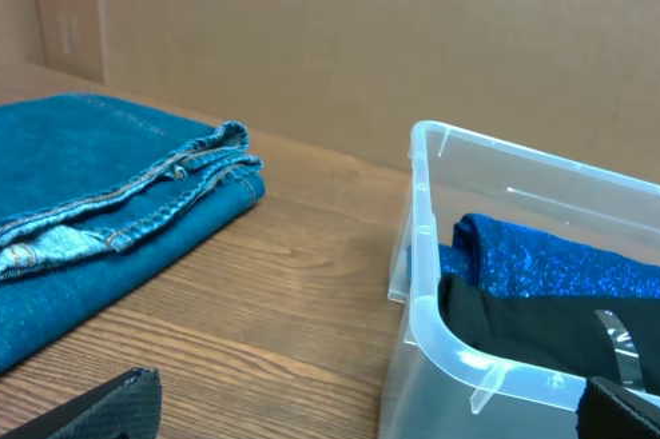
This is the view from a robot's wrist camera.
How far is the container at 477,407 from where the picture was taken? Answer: 165 millimetres
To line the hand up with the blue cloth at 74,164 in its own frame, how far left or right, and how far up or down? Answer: 248 millimetres to the left / 29 millimetres down
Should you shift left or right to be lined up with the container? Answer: right
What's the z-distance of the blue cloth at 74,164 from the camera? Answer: 363 millimetres
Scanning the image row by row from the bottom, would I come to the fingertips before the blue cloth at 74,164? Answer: yes
